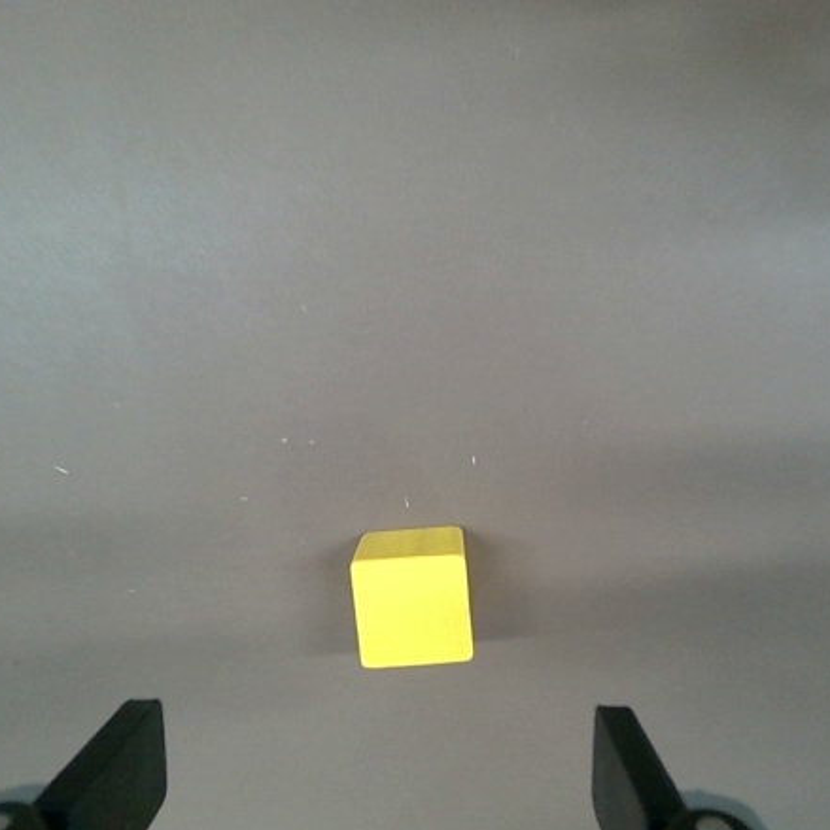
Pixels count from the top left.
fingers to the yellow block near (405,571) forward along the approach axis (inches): 5.7
